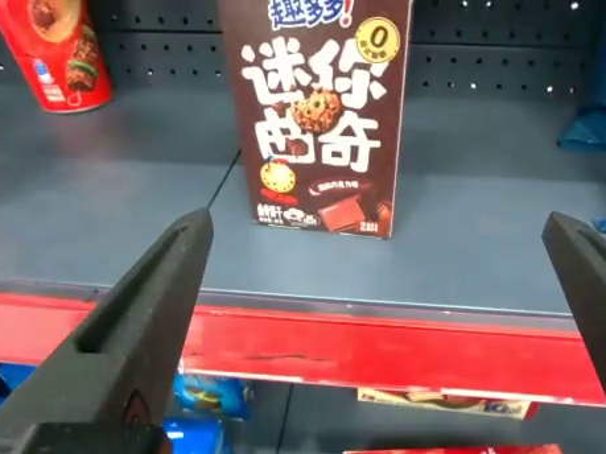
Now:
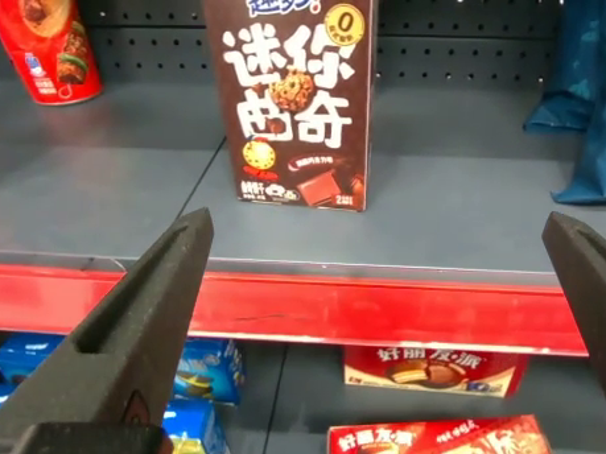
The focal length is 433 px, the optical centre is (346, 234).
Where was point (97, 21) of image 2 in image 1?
[108, 25]
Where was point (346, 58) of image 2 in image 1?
[378, 77]
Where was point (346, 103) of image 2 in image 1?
[375, 125]
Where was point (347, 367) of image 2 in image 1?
[360, 384]
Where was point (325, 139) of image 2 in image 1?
[351, 162]
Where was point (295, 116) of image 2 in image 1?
[318, 138]
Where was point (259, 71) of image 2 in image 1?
[280, 89]
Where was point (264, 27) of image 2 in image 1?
[288, 41]
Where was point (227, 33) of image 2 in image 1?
[247, 47]
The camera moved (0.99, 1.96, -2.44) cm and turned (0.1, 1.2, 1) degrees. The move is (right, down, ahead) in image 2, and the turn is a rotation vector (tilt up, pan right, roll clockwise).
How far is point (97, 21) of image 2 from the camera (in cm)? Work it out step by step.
In image 1: (108, 25)
Lens distortion: small
With the camera's turn undone = (108, 25) rotated by (-0.1, -1.2, -1) degrees = (93, 28)
Shift in y = 28 - 21 = 7 px, too small to triangulate
Depth: about 47.4 cm
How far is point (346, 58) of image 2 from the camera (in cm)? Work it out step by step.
In image 1: (378, 77)
Lens distortion: small
With the camera's turn undone = (378, 77) rotated by (-0.1, -1.2, -1) degrees = (366, 78)
Shift in x = 366 - 346 = 20 px
Pixels from centre = 366 - 346 = 20 px
Depth = (focal length * move right - pixels from centre * move ahead) / shift = (433 * 0.99 - 20 * (-2.44)) / 20 = (428.67 - (-48.8)) / 20 = 477.47 / 20 = 23.9 cm
